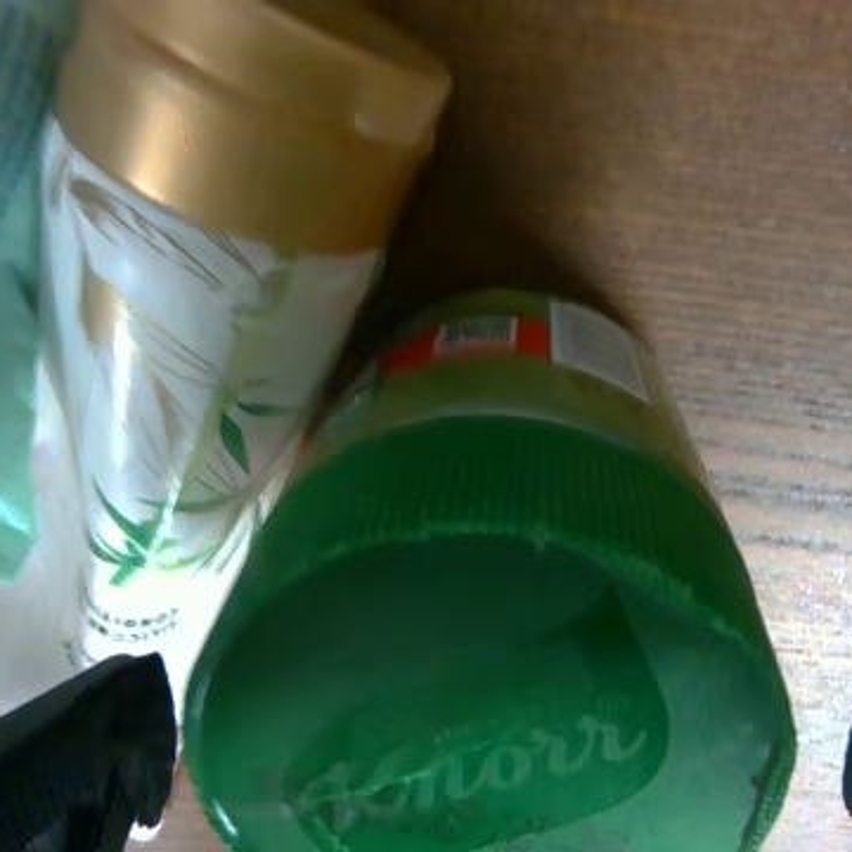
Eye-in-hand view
end effector line-up move for the green jar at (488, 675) (cm; use signs: + is right and down) = [-0.1, -1.6]
